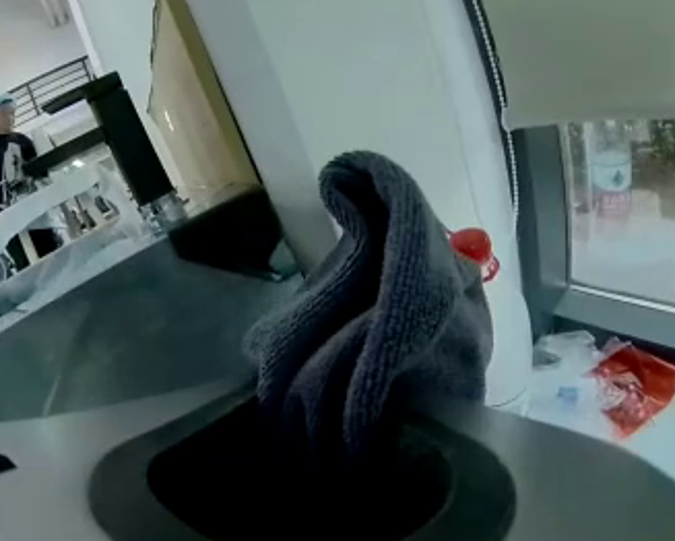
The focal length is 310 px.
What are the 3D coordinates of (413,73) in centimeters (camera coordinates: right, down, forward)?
(6.7, -16.4, 22.8)

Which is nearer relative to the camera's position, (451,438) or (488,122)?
(451,438)

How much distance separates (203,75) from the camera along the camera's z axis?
0.218m

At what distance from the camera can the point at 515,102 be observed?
255 mm

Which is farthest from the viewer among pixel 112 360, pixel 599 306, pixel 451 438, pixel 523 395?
pixel 599 306

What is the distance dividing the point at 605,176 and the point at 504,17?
0.433 metres

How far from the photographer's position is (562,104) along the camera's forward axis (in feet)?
0.723

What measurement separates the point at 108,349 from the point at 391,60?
278 mm

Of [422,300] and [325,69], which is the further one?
[325,69]

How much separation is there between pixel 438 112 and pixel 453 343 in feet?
0.758

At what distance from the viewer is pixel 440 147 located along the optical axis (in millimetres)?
262

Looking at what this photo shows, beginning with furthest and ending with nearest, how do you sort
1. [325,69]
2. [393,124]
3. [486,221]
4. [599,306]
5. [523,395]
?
[599,306]
[486,221]
[523,395]
[393,124]
[325,69]

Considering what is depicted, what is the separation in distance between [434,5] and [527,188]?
0.745 ft

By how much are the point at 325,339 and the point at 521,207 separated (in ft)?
1.168

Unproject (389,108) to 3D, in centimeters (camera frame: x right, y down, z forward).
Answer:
(4.2, -12.5, 22.1)

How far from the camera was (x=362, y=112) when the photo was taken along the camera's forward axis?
0.681 ft

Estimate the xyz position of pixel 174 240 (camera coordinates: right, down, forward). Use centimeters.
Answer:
(-8.7, -1.4, 15.2)

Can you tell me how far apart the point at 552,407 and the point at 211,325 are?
44.0cm

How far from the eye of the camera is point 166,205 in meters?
0.238

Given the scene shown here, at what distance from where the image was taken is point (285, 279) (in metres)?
0.195

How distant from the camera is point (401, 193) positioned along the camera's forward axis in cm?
8.9

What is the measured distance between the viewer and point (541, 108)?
0.238 meters

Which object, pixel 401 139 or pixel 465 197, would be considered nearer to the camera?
pixel 401 139
